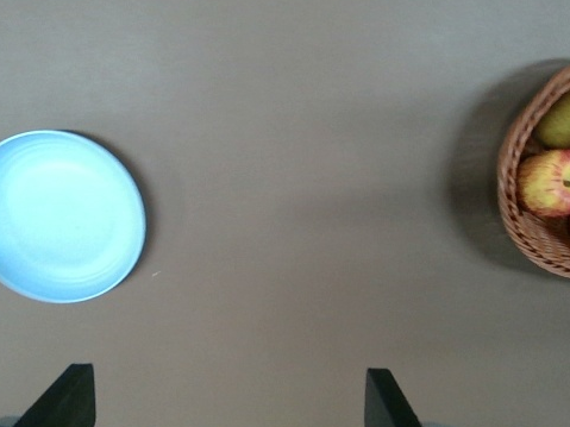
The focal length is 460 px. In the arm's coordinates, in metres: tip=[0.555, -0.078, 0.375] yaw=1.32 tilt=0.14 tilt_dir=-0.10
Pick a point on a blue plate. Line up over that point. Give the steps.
Blue plate: at (54, 209)
Where the gripper would land: (242, 199)
Offset right in the image ≈ -0.217 m
Offset up in the image ≈ -0.005 m
Image right, in the arm's axes = (cos(yaw), sin(yaw)) = (cos(1.32), sin(1.32)) = (0.248, 0.969)
Image up, in the arm's axes = (-sin(yaw), cos(yaw)) = (-0.969, 0.248)
Move = offset right × image right + offset up × image up = -0.217 × (0.248, 0.969) + (-0.005) × (-0.969, 0.248) = (-0.049, -0.212) m
New position = tip + move = (0.555, -0.078) + (-0.049, -0.212) = (0.506, -0.290) m
Distance to move = √((-0.049)² + (-0.212)²) = 0.218 m
Lined up before the move (within 0.02 m)? 0.218 ≥ 0.02, so no
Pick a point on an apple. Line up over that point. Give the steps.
Apple: at (558, 180)
Where the gripper would land: (242, 199)
Offset right in the image ≈ 0.314 m
Offset up in the image ≈ 0.027 m
Image right, in the arm's axes = (cos(yaw), sin(yaw)) = (cos(1.32), sin(1.32)) = (0.248, 0.969)
Image up, in the arm's axes = (-sin(yaw), cos(yaw)) = (-0.969, 0.248)
Move = offset right × image right + offset up × image up = 0.314 × (0.248, 0.969) + 0.027 × (-0.969, 0.248) = (0.052, 0.311) m
New position = tip + move = (0.555, -0.078) + (0.052, 0.311) = (0.607, 0.233) m
Distance to move = √(0.052² + 0.311²) = 0.315 m
Lined up before the move (within 0.02 m)? 0.315 ≥ 0.02, so no
